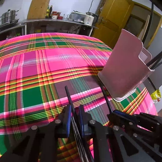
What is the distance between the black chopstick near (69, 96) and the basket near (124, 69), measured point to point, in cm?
12.3cm
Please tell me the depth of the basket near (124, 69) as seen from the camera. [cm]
13.8cm
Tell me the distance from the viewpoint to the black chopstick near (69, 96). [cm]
13.8cm
